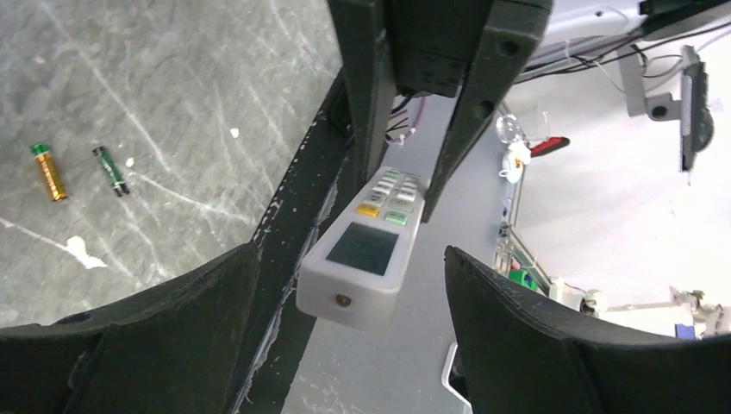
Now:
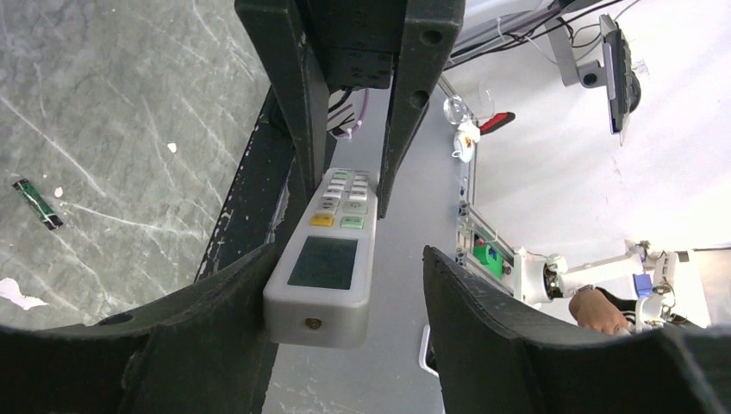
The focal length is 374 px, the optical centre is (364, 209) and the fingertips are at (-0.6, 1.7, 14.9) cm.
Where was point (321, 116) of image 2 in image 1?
[384, 114]
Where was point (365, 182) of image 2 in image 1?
[415, 184]
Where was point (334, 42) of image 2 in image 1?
[410, 43]
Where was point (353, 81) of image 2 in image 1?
[420, 85]
